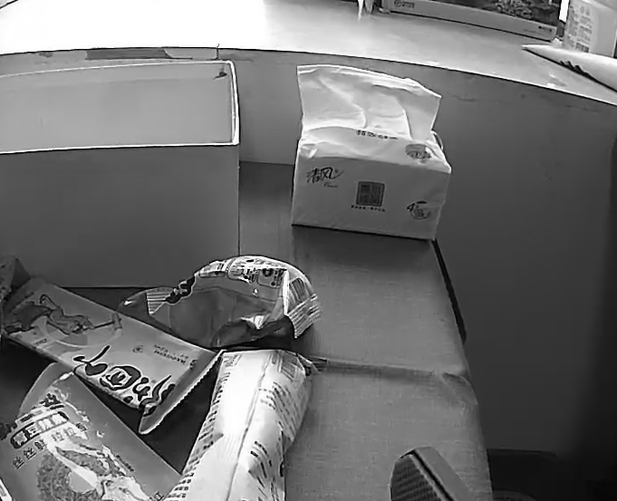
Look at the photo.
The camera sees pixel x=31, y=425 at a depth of 268 millimetres.
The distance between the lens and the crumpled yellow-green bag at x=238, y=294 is 337 millimetres.
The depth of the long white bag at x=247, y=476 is 218 millimetres.
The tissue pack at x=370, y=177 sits 476 millimetres from the camera.
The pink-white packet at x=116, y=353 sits 321 millimetres from the camera.
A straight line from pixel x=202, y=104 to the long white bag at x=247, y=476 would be 407 millimetres long.
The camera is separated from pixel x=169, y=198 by 375 millimetres.
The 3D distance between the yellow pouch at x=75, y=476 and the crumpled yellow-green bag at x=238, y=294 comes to 144 millimetres.
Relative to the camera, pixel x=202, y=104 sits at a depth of 537 millimetres.
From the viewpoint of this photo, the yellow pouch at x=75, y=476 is 256 millimetres away.
